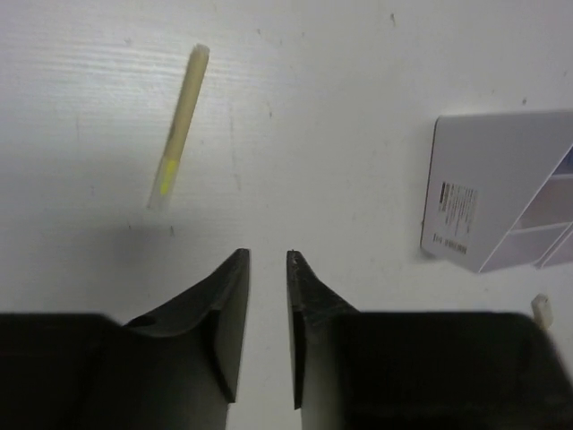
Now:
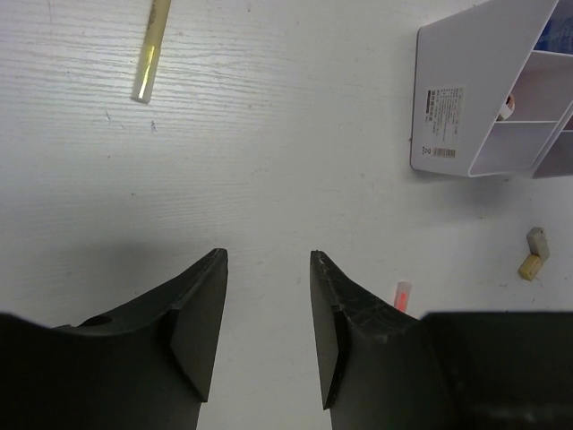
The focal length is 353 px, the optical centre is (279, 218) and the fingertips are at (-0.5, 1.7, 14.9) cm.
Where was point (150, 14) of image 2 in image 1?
[170, 130]
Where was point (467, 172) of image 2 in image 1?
[477, 271]
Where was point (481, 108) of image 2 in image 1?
[494, 217]
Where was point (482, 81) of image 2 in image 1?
[497, 192]
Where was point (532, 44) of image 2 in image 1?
[550, 172]
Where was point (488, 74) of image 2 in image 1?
[503, 188]
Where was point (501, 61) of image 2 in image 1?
[517, 180]
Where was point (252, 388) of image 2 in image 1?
out of view
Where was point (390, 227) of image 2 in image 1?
[397, 306]
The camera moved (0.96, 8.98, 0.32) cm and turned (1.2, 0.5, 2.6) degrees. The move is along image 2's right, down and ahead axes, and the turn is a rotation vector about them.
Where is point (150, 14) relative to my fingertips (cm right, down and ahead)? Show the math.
Same point in image 1: (170, 130)
Lens distortion: small
Without the rotation = (170, 130) rotated by (-1.2, -0.5, -2.6) degrees = (163, 143)
Disparity in y = 143 - 14 = 129 px
Pixels from centre = 143 - 218 = -75 px
Depth = (focal length * move down - pixels from centre * move ahead) / disparity = (353 * 8.98 - (-75) * 0.32) / 129 = (3169.94 - (-24)) / 129 = 3193.94 / 129 = 24.8 cm
Right of the camera ~ -9.1 cm
Down from the camera ~ -14.6 cm
From the fingertips = (right, down, depth) - fingertips = (-9.1, -14.6, 24.8) - (-0.5, 1.7, 14.9) = (-8.6, -16.3, 9.9) cm
Between the fingers? no
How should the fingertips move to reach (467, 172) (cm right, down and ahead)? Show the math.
Same point in image 1: (477, 271)
Lens distortion: small
Without the rotation = (477, 271) rotated by (-1.2, -0.5, -2.6) degrees = (476, 269)
Disparity in y = 269 - 172 = 97 px
Pixels from centre = 269 - 218 = 51 px
Depth = (focal length * move down - pixels from centre * move ahead) / disparity = (353 * 8.98 - 51 * 0.32) / 97 = (3169.94 - 16.32) / 97 = 3153.62 / 97 = 32.5 cm
Right of the camera ~ 17.5 cm
Down from the camera ~ -4.3 cm
From the fingertips = (right, down, depth) - fingertips = (17.5, -4.3, 32.5) - (-0.5, 1.7, 14.9) = (18.0, -6.0, 17.6) cm
Between the fingers? no
